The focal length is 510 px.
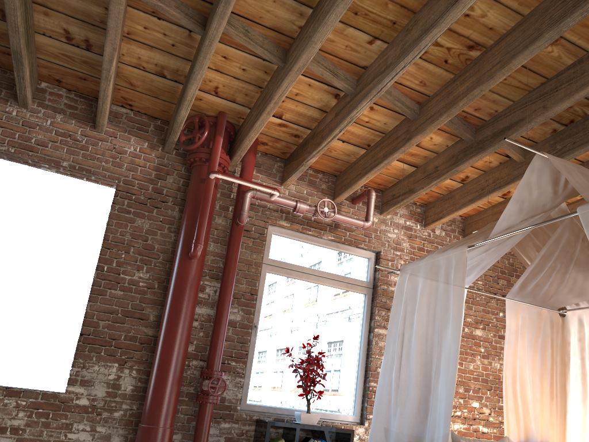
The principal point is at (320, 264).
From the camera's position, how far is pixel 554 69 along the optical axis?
361 centimetres

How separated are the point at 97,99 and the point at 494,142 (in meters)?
3.42

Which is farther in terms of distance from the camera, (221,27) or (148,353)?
(148,353)

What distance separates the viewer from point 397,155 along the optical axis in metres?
4.37

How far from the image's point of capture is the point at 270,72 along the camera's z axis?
391cm

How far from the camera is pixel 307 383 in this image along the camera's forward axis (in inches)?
181

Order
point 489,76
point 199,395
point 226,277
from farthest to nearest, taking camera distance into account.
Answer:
point 226,277 → point 199,395 → point 489,76

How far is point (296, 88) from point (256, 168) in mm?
1143

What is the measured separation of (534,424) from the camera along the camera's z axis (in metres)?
4.23

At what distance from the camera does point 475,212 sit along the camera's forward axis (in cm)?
591

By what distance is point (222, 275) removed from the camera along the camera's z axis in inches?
175

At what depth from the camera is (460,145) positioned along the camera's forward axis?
450 centimetres

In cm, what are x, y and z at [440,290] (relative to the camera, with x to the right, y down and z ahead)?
(81, 17, 340)

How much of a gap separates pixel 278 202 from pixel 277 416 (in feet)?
6.39

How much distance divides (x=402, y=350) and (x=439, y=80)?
2.03 m

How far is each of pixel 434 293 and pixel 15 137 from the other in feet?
11.7

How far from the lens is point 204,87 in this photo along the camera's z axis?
13.7 ft

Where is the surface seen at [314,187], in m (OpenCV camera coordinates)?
(-0.05, -0.80, 5.26)

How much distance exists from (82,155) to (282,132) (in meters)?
1.74

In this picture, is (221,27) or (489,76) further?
(489,76)

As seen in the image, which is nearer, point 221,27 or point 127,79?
point 221,27

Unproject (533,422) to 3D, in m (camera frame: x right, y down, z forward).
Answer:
(1.78, 1.31, 4.21)

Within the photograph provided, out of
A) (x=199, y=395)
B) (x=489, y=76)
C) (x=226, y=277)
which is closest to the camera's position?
(x=489, y=76)
